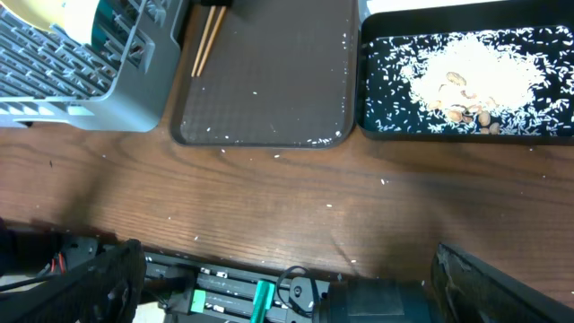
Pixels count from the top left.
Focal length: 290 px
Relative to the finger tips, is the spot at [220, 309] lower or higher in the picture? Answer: lower
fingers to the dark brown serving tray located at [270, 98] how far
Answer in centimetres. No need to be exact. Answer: 38
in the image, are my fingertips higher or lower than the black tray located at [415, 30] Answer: lower
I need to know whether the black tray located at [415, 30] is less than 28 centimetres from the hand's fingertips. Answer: no
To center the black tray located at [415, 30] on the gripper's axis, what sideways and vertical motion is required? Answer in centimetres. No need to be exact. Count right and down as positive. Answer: [19, -7]
